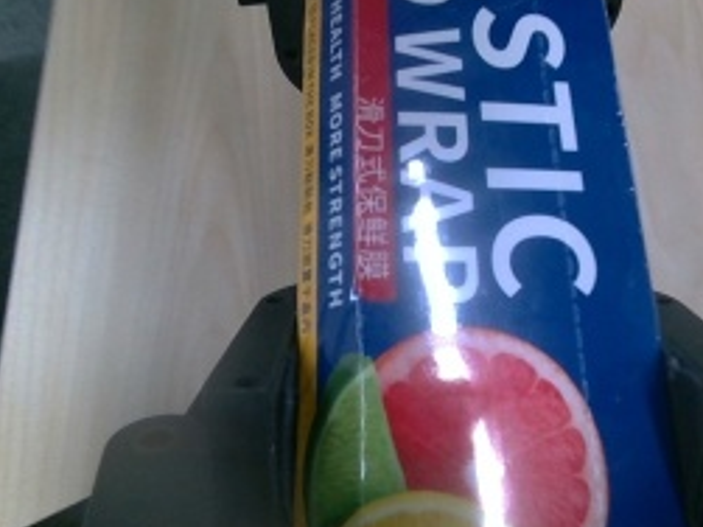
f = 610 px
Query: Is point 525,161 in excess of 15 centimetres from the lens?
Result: No
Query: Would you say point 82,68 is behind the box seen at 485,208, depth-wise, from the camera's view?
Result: Yes
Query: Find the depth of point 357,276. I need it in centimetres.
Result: 7.0
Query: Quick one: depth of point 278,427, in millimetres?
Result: 68
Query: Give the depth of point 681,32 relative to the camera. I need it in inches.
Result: 9.7
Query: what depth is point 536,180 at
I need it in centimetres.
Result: 7.3
